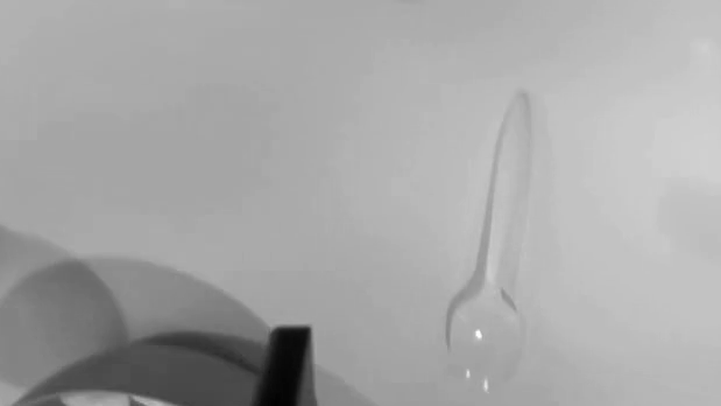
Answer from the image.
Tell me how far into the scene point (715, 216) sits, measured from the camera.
The z-distance from the camera to point (715, 216) is 34.5 centimetres.
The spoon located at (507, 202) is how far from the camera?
The z-distance from the camera to the spoon located at (507, 202) is 35.9 centimetres.
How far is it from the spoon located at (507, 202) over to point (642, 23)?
The direct distance between the spoon located at (507, 202) and point (642, 23) works out to 8.8 centimetres.
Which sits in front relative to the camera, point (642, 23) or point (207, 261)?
Weighing point (642, 23) against point (207, 261) for camera distance, the nearer is point (642, 23).
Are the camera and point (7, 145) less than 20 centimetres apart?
Nope.
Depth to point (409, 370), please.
The camera's distance to point (409, 370) comes out to 41.2 centimetres.
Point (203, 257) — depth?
The scene depth at point (203, 257) is 39.9 centimetres.
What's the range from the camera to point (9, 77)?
Point (9, 77) sits 37.3 centimetres from the camera.
